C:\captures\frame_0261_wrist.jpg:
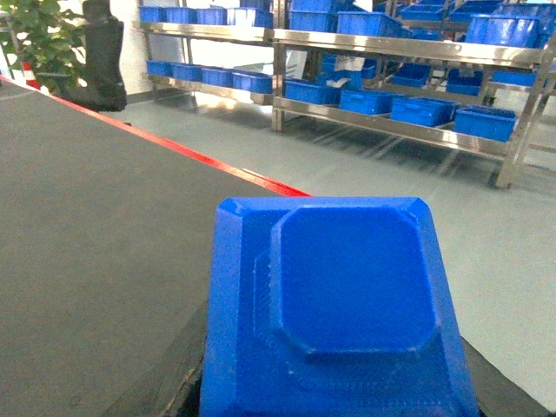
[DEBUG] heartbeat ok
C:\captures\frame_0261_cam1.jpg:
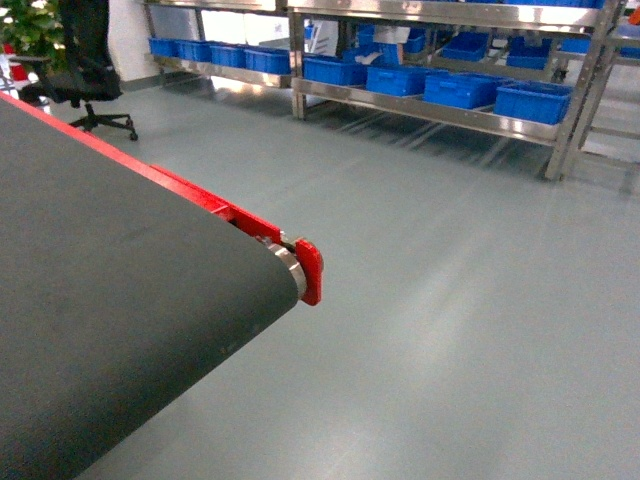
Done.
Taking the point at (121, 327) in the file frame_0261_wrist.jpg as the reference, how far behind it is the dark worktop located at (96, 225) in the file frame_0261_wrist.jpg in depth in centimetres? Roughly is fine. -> Around 16 cm, I think.
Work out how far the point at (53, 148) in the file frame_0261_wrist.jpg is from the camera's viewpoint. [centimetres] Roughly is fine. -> That's 78 cm.
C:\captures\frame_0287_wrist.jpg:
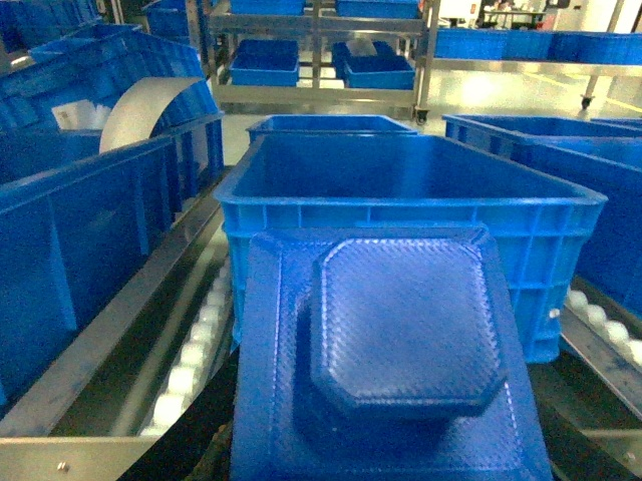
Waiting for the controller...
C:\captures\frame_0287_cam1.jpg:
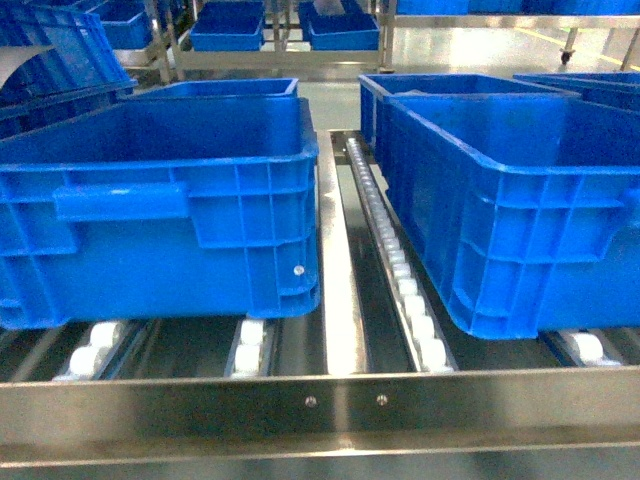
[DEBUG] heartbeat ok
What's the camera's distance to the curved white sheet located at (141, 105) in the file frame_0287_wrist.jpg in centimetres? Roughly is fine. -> 62 cm from the camera.
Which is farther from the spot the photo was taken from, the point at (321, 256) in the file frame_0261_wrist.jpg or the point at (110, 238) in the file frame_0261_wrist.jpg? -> The farther one is the point at (110, 238) in the file frame_0261_wrist.jpg.
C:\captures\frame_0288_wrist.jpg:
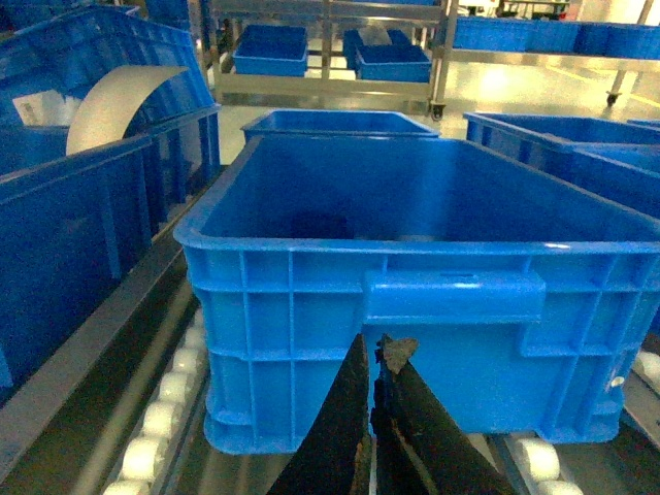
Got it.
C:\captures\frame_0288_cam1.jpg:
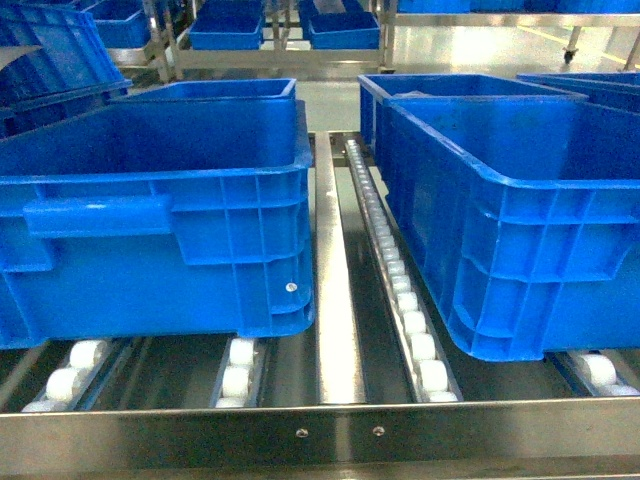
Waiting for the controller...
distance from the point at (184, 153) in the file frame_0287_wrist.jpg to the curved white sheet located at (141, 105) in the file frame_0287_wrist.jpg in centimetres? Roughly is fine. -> Roughly 17 cm.
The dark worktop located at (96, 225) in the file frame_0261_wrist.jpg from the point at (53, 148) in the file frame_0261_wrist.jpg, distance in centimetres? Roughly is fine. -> 40 cm
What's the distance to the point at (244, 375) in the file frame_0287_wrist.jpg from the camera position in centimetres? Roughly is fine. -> I'd say 6 cm.
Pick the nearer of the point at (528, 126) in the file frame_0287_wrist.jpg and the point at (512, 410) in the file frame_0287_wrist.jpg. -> The point at (512, 410) in the file frame_0287_wrist.jpg.
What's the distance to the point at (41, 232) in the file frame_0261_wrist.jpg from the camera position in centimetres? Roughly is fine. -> Somewhere near 49 cm.
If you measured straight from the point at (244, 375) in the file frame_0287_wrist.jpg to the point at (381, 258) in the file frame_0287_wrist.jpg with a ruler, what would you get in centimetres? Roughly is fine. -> 3 cm or so.
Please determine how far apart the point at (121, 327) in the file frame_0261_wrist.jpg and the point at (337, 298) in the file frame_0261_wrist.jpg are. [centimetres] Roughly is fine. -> 35 cm
